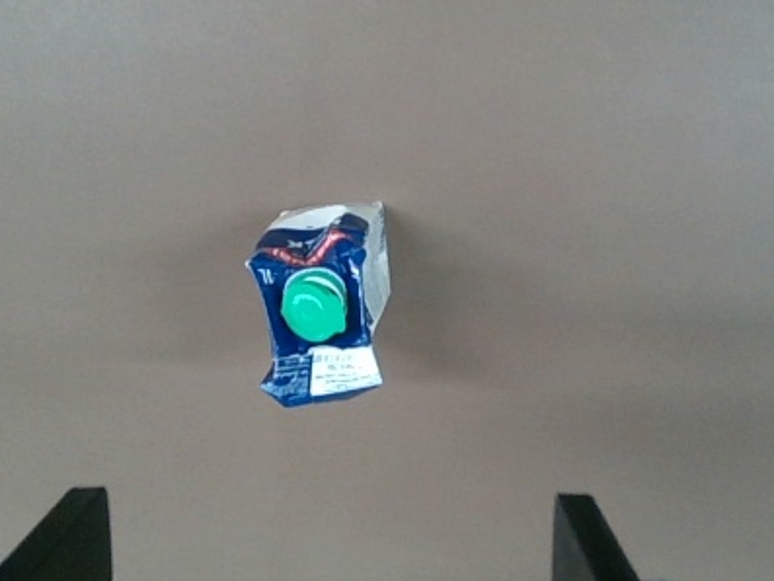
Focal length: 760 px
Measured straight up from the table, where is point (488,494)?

approx. 0 mm

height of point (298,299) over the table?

approx. 206 mm

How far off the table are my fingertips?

approx. 394 mm

